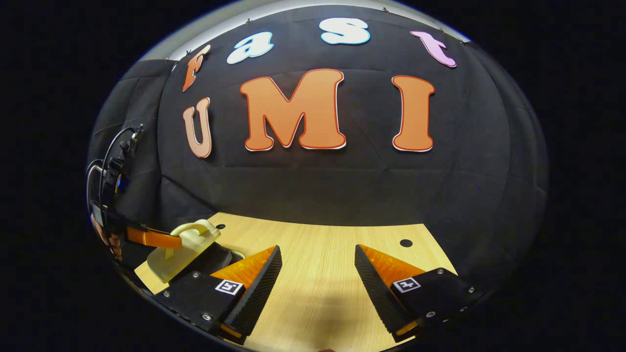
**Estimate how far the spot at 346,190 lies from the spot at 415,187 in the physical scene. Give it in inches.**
My estimate is 10.6 inches.

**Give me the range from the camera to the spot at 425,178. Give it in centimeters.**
47.5 centimeters or so.

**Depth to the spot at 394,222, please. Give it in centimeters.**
Around 58.7 centimeters.

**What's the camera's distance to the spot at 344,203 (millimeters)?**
Maybe 585 millimeters.

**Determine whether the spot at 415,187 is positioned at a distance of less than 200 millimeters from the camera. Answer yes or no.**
no

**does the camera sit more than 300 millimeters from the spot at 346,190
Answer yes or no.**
yes

